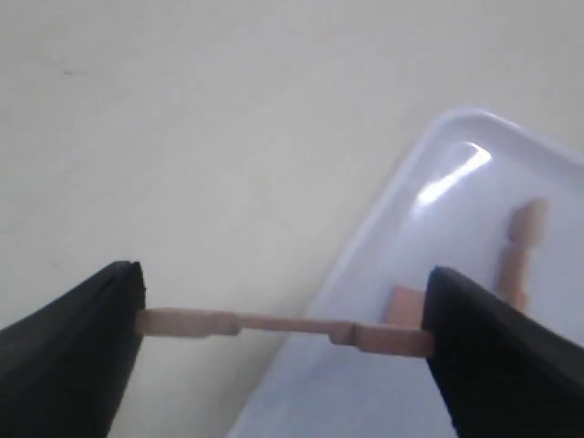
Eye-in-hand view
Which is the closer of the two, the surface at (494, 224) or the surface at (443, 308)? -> surface at (443, 308)
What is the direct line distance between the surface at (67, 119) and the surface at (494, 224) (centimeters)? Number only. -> 25.7
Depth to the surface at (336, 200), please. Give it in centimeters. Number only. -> 25.2
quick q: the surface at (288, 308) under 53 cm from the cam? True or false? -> true
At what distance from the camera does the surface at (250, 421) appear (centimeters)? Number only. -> 21.7
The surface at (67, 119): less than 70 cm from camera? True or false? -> true
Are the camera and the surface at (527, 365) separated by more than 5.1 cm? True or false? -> true
